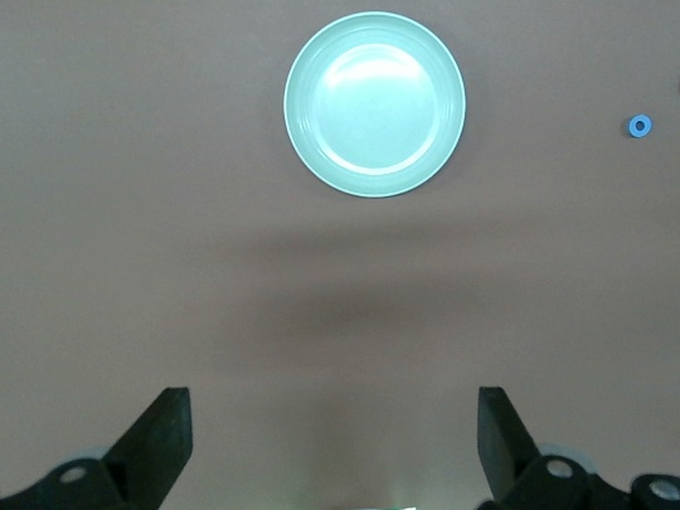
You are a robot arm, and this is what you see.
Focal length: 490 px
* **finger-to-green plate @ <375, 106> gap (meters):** 0.429
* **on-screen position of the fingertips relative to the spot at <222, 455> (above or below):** above
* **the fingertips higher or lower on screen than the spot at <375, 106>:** lower
